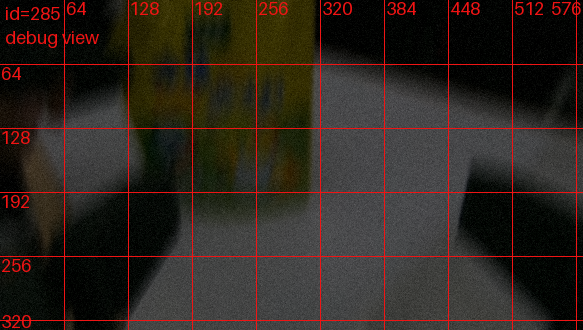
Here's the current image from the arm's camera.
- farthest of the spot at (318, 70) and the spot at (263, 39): spot at (318, 70)
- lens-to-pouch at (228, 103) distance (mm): 230
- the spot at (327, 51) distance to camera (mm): 1537
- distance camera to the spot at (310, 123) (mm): 249
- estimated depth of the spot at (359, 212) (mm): 280
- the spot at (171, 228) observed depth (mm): 87
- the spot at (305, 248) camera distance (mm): 251
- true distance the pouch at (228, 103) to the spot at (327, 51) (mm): 1436
